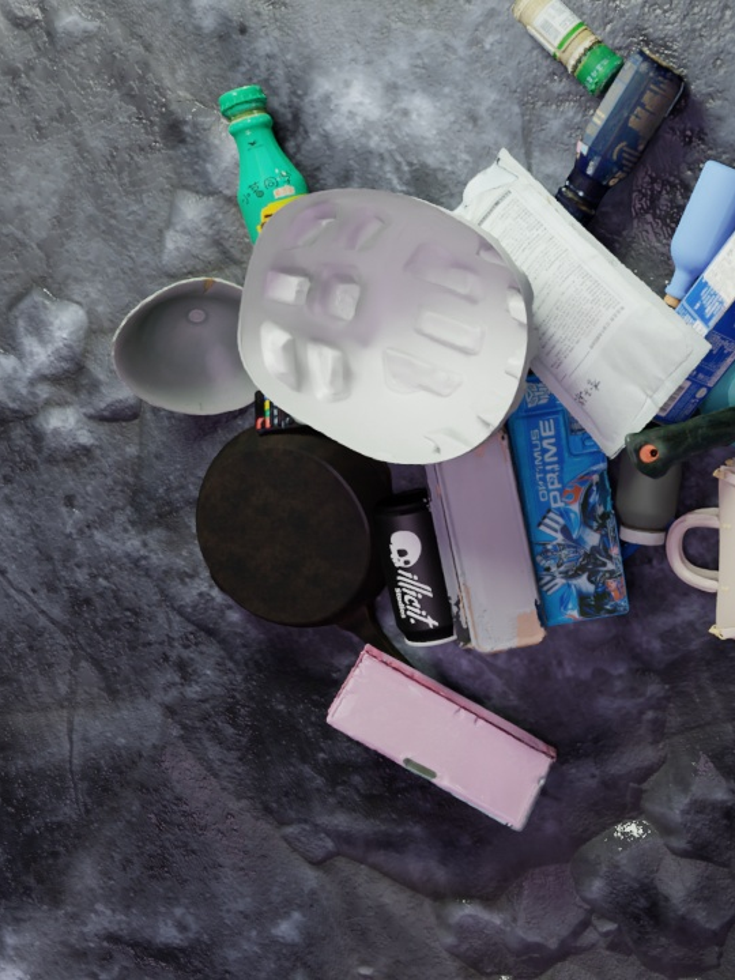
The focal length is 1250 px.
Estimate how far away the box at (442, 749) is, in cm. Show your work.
Edges: (343, 681), (538, 792)
True span ≈ 23.0 cm
Span in pixels = √((538 - 343)² + (792 - 681)²) = 224 px
Depth = focal length · true span / span in pixels = 1250 · 23.0 / 224 = 128.3 cm
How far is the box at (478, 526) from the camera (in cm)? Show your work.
Edges: (466, 452), (505, 650)
True span ≈ 19.2 cm
Span in pixels = √((505 - 466)² + (650 - 452)²) = 202 px
Depth = focal length · true span / span in pixels = 1250 · 19.2 / 202 = 118.8 cm
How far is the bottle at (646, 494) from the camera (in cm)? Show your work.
Edges: (625, 452), (625, 543)
True span ≈ 8.6 cm
Span in pixels = 543 - 452 = 91 px
Depth = focal length · true span / span in pixels = 1250 · 8.6 / 91 = 118.1 cm
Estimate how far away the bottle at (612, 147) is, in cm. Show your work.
Edges: (665, 64), (568, 211)
True span ≈ 15.8 cm
Span in pixels = √((665 - 568)² + (211 - 64)²) = 176 px
Depth = focal length · true span / span in pixels = 1250 · 15.8 / 176 = 112.2 cm
